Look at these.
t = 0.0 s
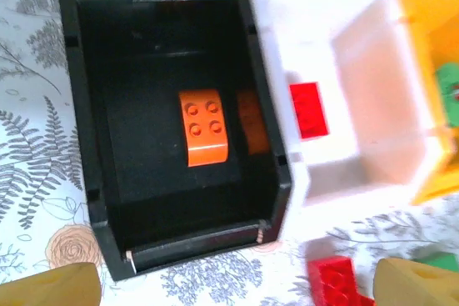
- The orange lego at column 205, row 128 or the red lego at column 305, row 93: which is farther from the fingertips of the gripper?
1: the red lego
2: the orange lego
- 1: the red lego
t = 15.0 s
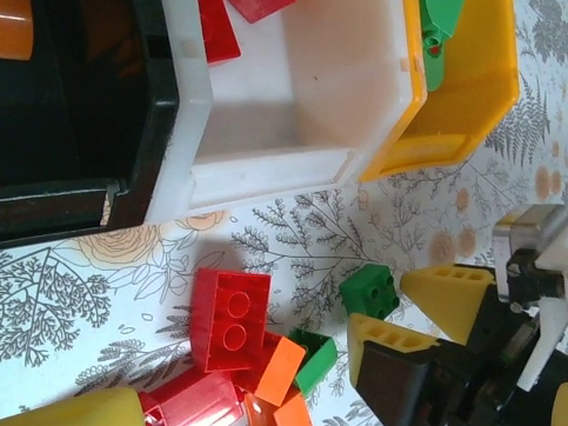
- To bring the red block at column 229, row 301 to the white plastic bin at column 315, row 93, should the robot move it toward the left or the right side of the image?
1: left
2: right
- 2: right
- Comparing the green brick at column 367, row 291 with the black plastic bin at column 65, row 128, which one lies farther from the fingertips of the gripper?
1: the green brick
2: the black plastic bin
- 1: the green brick
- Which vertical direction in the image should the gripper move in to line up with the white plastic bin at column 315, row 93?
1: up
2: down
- 1: up
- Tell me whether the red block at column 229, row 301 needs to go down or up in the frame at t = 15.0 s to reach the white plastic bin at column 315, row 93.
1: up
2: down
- 1: up
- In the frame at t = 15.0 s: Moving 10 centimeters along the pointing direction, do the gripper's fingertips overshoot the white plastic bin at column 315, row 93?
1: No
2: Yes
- 1: No
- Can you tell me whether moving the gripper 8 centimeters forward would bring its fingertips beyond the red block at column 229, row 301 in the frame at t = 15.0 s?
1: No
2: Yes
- 1: No
